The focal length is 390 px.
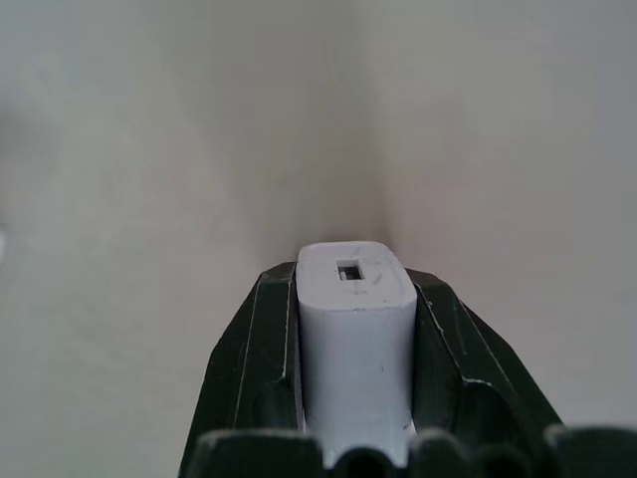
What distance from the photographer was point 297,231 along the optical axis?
11.8 cm

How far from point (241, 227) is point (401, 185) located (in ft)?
0.160

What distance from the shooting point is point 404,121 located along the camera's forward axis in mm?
107

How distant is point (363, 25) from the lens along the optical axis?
0.100 meters

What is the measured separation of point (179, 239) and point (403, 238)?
68 mm

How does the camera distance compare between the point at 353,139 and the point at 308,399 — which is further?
the point at 353,139

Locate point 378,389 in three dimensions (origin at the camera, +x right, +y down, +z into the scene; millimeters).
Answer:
(13, 29, 76)

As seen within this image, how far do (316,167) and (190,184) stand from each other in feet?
0.121

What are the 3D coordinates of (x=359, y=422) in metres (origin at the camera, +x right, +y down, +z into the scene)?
(0.009, 0.037, 0.078)

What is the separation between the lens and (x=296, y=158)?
0.365 feet

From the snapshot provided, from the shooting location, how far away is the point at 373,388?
0.249ft

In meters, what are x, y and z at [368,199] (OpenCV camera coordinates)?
(0.016, -0.011, 0.114)

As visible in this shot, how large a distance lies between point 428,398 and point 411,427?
0.049 feet

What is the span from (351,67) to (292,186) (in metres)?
0.036

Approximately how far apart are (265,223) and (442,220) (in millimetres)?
52

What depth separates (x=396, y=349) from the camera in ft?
0.244

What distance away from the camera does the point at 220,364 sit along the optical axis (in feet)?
0.206

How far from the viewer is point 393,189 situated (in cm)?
11.3

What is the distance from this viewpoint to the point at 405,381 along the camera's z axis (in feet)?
0.253

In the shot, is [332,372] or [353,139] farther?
[353,139]

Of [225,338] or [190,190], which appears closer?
[225,338]
